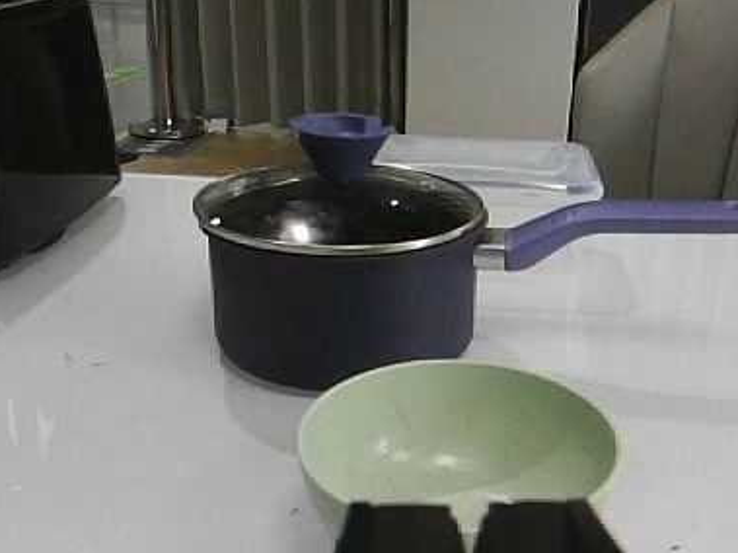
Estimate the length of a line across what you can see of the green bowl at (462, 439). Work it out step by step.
True size ≈ 13.4 cm
Opposite edges: (298, 450), (620, 450)
Apparent size = 620 − 298 = 322 px
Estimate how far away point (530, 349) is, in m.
0.61
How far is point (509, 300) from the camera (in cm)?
67.9
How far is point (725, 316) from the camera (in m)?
0.67
